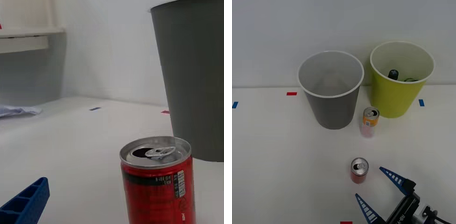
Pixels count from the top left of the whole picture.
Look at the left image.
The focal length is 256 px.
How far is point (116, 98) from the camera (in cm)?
86.0
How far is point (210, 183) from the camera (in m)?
0.317
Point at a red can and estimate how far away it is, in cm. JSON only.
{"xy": [160, 212], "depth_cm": 16.8}
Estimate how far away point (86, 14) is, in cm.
85.4
